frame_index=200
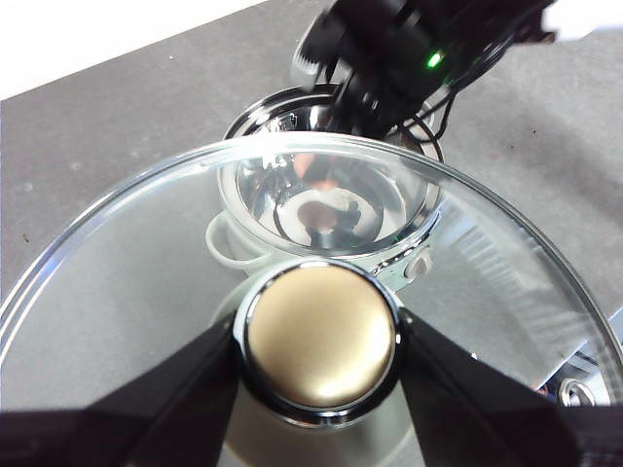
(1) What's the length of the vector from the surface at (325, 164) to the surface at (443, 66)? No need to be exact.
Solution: 135 millimeters
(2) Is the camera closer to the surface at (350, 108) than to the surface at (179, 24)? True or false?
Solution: true
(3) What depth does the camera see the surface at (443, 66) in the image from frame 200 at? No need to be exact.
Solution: 304 millimeters
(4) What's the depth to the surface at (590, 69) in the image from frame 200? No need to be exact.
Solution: 749 millimeters
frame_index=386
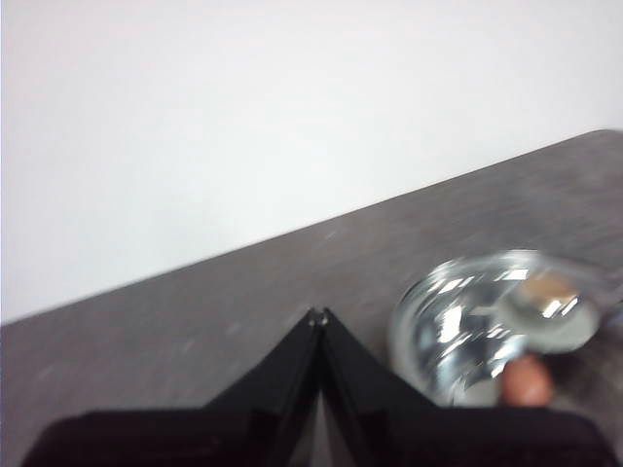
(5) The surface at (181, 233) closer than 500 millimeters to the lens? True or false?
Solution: false
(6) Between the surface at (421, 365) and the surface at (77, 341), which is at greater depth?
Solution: the surface at (77, 341)
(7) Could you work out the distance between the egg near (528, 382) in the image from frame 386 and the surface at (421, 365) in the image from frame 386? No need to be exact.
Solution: 92 millimeters
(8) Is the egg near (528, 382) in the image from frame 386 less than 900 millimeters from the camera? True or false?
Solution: true
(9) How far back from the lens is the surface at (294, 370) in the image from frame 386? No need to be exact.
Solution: 92 millimeters
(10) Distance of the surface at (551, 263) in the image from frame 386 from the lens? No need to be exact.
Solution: 451 millimeters
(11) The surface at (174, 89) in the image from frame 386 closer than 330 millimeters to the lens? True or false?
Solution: false
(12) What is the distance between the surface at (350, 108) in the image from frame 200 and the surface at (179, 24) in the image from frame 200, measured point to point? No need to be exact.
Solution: 570 millimeters
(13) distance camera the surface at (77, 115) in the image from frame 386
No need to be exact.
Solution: 606 millimeters
